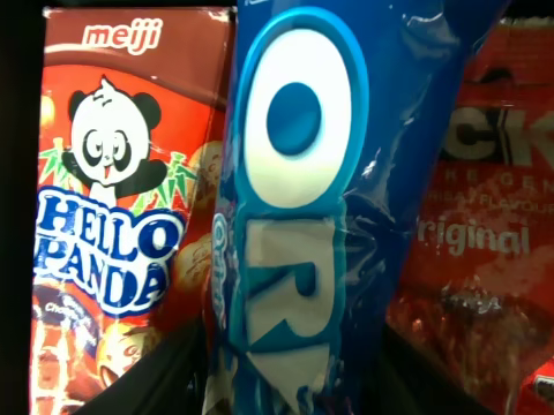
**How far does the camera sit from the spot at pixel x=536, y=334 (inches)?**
3.4

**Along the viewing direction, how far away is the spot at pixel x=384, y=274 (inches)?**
2.5

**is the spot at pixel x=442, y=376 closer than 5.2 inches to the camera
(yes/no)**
Yes

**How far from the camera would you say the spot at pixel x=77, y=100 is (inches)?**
3.9

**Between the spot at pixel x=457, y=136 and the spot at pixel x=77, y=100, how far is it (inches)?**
3.9

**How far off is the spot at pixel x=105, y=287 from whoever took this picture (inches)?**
3.8

